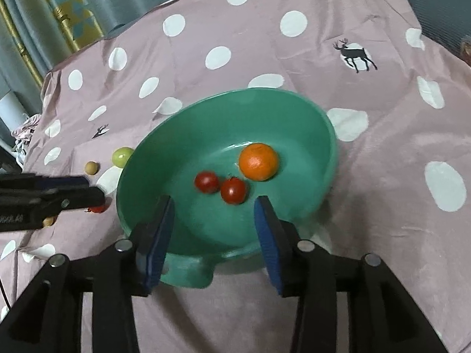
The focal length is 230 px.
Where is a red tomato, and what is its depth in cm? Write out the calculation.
Pixel: (234, 190)
Edges: (220, 190), (247, 190)
Size in pixels = 247 - 220 = 27 px
Real size ≈ 2.7 cm
Depth = focal length * real size / size in pixels = 230 * 2.7 / 27 = 23.0 cm
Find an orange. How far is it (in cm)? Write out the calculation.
Pixel: (259, 161)
Edges: (238, 162), (278, 162)
Size in pixels = 278 - 238 = 40 px
Real size ≈ 4.3 cm
Depth = focal length * real size / size in pixels = 230 * 4.3 / 40 = 24.7 cm
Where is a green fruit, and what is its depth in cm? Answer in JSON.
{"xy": [121, 154], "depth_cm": 36.0}
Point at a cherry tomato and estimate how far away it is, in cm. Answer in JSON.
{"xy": [207, 180], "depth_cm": 25.3}
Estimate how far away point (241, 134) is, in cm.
29.6
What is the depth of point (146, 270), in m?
0.067
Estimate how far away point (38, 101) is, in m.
1.114
